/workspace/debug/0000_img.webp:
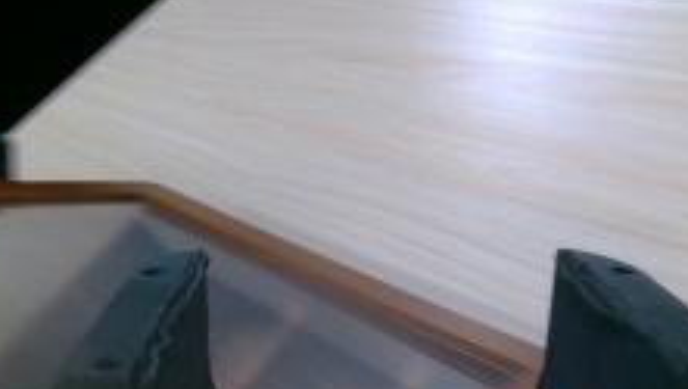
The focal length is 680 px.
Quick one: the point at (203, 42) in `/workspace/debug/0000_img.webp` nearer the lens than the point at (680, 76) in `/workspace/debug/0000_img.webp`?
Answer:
No
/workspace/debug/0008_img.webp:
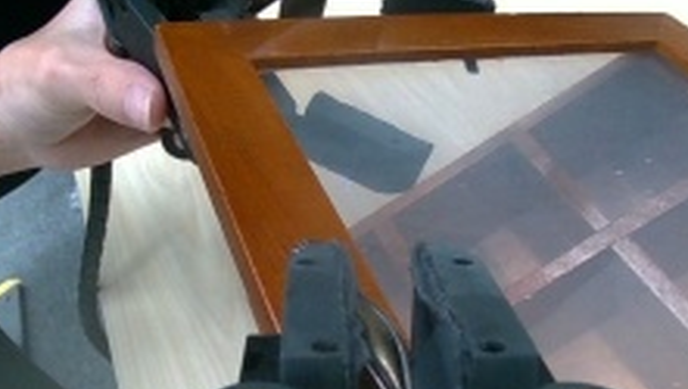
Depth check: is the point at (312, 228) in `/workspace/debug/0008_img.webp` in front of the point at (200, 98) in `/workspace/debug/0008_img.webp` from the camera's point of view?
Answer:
Yes
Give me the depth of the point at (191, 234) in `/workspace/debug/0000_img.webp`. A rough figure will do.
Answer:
13 inches
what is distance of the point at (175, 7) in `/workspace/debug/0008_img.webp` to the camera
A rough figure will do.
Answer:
9 inches
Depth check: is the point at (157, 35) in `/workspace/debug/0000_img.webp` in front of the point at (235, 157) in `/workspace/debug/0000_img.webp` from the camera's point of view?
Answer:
No
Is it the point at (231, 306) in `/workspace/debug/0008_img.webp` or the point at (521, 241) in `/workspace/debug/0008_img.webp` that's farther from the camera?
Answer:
The point at (231, 306) in `/workspace/debug/0008_img.webp`
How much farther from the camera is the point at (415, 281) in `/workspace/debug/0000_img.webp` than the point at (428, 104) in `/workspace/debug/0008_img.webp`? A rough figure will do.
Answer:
5 inches
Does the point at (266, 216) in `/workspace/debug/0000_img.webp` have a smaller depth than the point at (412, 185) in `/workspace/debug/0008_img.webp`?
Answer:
No
